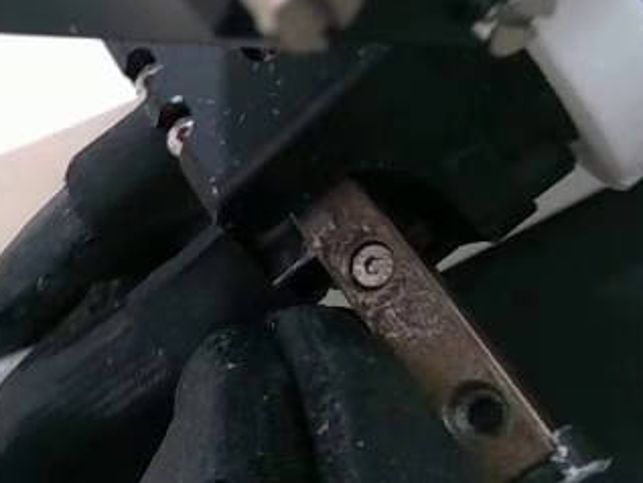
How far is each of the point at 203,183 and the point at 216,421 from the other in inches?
1.71

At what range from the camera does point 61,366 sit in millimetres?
114

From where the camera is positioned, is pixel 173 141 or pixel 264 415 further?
pixel 173 141

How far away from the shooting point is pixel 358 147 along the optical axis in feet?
0.334

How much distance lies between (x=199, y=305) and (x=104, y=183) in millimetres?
33

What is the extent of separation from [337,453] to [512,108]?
0.054 m

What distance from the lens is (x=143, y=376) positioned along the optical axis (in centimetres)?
10.9

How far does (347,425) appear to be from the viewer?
0.226 feet

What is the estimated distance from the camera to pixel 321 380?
76 mm

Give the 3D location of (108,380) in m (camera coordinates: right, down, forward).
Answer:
(-0.029, 0.019, 0.110)

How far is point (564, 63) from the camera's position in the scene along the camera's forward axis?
9.3cm

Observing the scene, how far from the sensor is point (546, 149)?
110mm

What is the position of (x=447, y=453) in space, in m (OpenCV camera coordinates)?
(0.010, 0.017, 0.069)

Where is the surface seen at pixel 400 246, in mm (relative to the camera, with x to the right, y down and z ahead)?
(9, 1, 102)

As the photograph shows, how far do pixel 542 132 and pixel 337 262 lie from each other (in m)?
0.031

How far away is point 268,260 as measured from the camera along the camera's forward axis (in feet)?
0.356

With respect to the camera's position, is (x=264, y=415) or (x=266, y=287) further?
(x=266, y=287)

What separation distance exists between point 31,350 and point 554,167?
0.265ft

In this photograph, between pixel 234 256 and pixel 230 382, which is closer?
pixel 230 382

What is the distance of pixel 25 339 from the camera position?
0.422 feet
